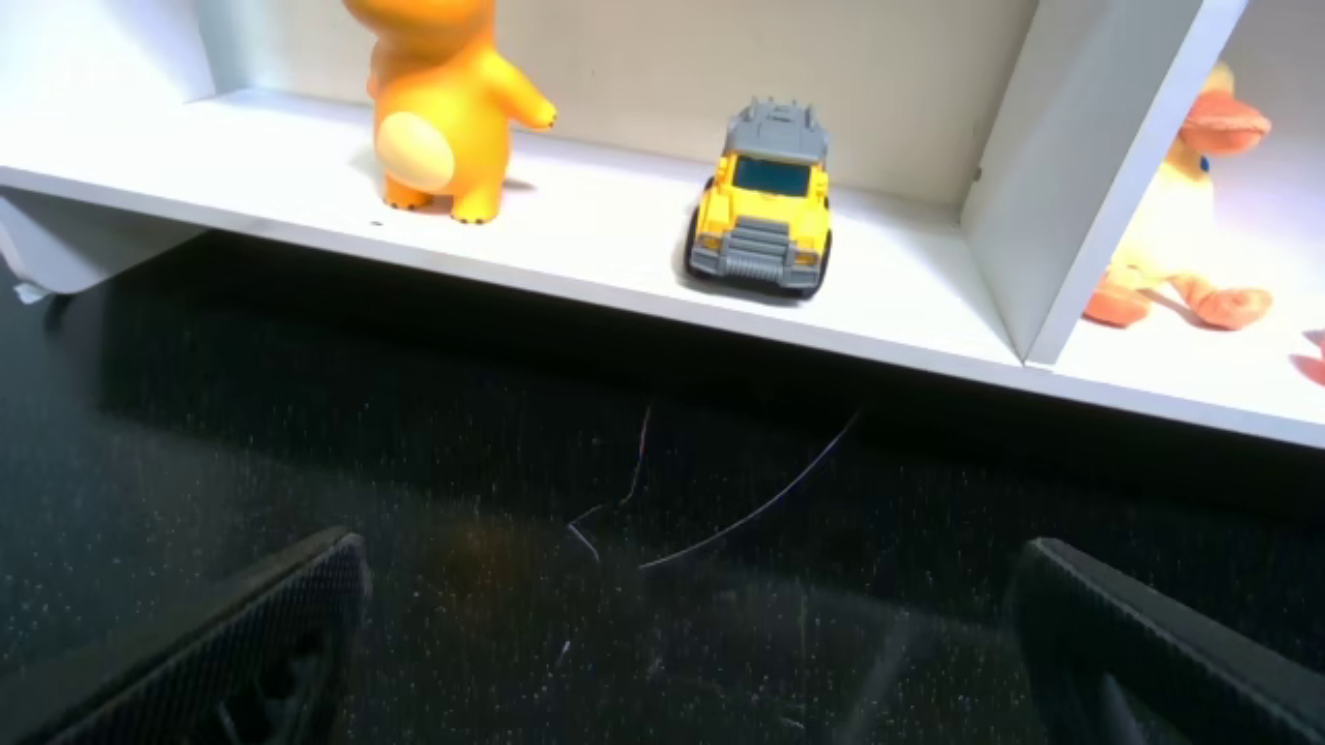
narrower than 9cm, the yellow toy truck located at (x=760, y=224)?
yes
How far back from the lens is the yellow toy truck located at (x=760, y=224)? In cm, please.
28
